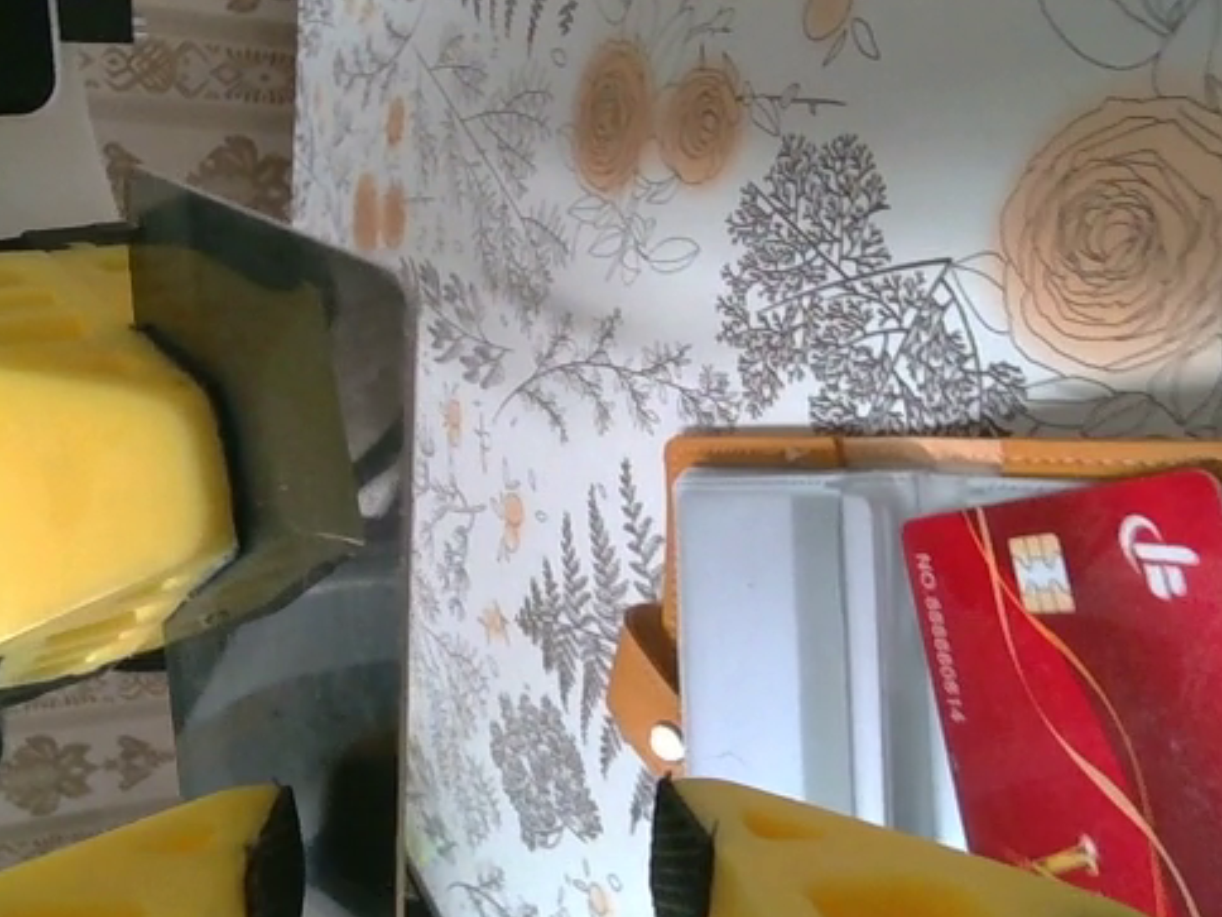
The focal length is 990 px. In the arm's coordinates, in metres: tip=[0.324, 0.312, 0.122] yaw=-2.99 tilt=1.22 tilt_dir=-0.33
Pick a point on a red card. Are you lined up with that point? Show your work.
Red card: pixel (1091, 630)
Where the gripper would land, going straight down: (1130, 713)
Error right in the picture ≈ -0.005 m
Error up in the picture ≈ 0.011 m
Picture right, in the arm's axes = (cos(yaw), sin(yaw)) = (cos(-2.99), sin(-2.99)) = (-0.989, -0.151)
Picture up, in the arm's axes = (-sin(yaw), cos(yaw)) = (0.151, -0.989)
Move = error right × picture right + error up × picture up = -0.005 × (-0.989, -0.151) + 0.011 × (0.151, -0.989) = (0.007, -0.010) m
New position = tip + move = (0.324, 0.312) + (0.007, -0.010) = (0.331, 0.302) m
Distance to move = √(0.007² + (-0.010)²) = 0.012 m
Lined up (within 0.02 m)? 0.012 < 0.02, so yes
